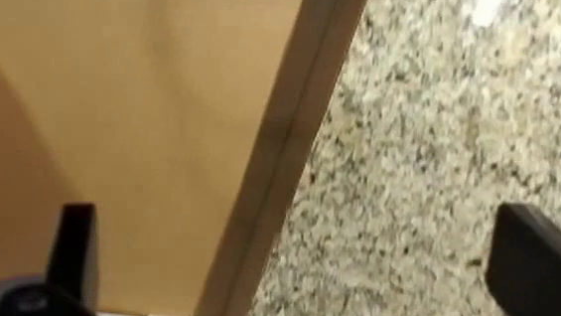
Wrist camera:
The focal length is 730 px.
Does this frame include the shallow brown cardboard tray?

Yes.

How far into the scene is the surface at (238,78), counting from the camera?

62.1 centimetres.

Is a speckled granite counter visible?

Yes.

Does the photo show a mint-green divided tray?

No.

